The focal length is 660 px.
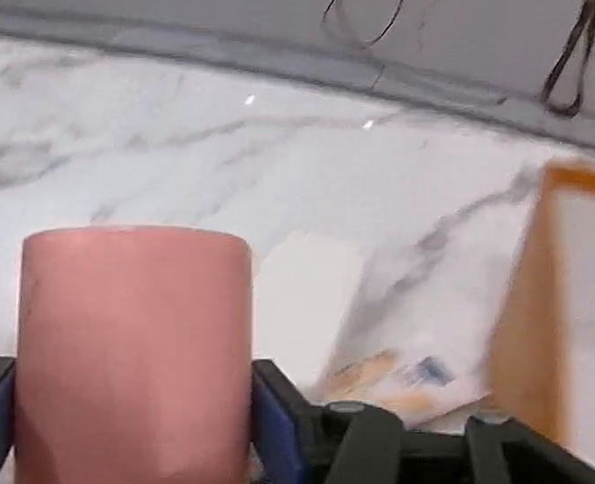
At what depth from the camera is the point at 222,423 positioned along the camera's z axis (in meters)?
0.120

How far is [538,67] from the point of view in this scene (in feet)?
5.464

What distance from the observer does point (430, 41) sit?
1720 millimetres

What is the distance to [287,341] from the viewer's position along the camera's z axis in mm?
297

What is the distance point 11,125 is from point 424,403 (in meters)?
0.436

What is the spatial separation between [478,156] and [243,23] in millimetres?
1424

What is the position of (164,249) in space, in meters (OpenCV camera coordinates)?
(-0.025, 0.001, 0.124)

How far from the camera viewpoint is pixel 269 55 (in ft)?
5.896

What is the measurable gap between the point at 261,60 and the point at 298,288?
4.968 ft

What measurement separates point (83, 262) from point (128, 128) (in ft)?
1.530

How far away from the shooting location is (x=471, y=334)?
0.394 meters

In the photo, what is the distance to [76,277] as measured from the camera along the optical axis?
120 millimetres

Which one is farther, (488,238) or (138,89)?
(138,89)

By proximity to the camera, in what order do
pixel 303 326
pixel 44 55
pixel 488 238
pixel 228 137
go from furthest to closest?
pixel 44 55 > pixel 228 137 > pixel 488 238 > pixel 303 326

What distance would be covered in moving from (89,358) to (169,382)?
15 millimetres

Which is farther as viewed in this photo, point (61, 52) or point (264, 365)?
point (61, 52)

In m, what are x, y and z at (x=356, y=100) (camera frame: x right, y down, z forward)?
(0.060, -0.134, 0.637)

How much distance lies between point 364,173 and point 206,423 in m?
0.427

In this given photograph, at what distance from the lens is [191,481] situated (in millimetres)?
114

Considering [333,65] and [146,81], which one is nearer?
[146,81]

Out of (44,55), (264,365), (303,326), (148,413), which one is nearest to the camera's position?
(148,413)

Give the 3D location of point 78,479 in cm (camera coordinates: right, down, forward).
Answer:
(-3.8, 4.3, 11.0)

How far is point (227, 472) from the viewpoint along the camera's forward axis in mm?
119
